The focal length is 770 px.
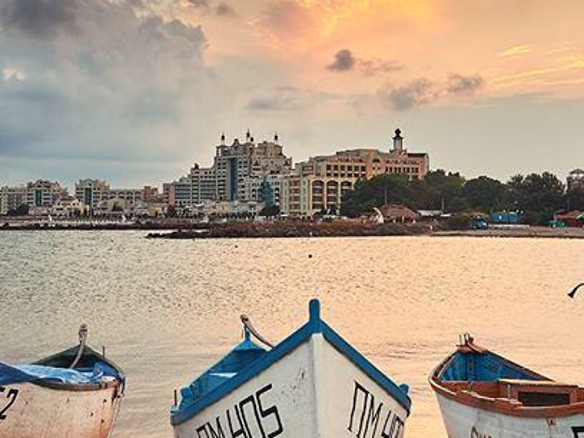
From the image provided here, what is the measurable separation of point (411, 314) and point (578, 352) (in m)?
11.2

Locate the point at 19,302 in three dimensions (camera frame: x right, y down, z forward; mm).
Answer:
(-15165, 4654, 42361)

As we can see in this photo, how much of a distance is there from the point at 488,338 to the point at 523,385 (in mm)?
18735

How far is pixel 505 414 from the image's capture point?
353 inches

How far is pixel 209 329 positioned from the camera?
31.0 meters

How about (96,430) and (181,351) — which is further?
(181,351)

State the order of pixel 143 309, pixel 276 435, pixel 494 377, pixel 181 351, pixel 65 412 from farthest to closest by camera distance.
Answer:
pixel 143 309 > pixel 181 351 > pixel 494 377 > pixel 65 412 > pixel 276 435

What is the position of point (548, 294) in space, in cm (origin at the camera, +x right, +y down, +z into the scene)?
(1453, 423, 4558)

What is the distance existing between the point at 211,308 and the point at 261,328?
20.4 ft

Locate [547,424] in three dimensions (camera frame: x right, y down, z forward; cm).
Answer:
(257, 207, 821)

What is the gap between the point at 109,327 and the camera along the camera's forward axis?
3238 centimetres

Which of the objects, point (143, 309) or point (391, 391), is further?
point (143, 309)

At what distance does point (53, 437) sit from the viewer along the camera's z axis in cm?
990

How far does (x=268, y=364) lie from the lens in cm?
729

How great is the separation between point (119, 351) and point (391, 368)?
9451 millimetres

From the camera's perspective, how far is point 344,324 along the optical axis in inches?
1294

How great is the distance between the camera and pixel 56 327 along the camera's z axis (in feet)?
107

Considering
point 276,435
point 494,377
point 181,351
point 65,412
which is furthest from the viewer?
point 181,351

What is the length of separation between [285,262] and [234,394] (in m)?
70.3

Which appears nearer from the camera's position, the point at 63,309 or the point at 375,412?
the point at 375,412

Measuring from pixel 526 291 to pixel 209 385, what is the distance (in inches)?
1581

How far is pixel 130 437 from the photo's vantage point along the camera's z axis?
49.7 feet

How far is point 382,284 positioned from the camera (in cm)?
5308
